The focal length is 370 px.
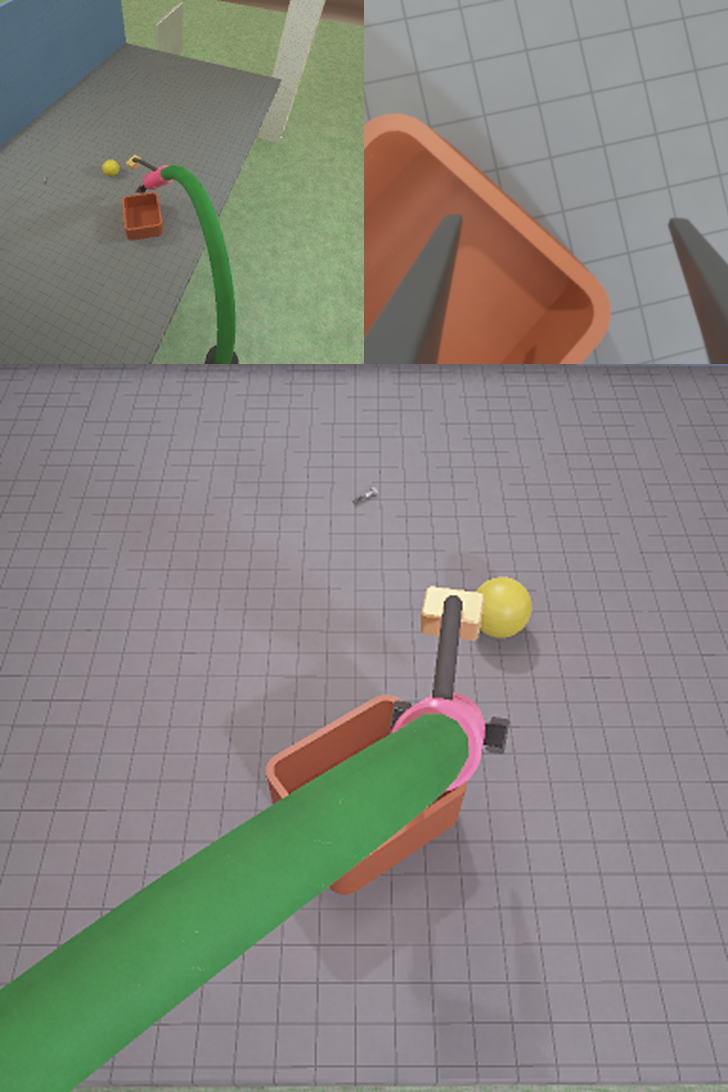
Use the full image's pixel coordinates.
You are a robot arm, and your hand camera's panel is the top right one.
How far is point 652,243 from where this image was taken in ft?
0.723

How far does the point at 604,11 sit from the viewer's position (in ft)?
0.726

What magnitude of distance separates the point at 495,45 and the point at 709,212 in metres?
0.161

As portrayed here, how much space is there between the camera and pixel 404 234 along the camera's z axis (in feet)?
0.671

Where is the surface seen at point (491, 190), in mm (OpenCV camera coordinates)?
(-22, 3, 147)

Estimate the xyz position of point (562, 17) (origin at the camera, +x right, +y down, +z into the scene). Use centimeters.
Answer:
(1.0, -9.8, 21.9)

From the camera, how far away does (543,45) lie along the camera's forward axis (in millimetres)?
217

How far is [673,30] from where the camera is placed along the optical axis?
225 millimetres

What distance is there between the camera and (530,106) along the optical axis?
21.6 cm

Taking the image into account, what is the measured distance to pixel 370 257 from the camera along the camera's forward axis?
0.203m

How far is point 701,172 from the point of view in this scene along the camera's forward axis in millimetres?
224

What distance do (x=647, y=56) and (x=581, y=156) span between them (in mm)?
73
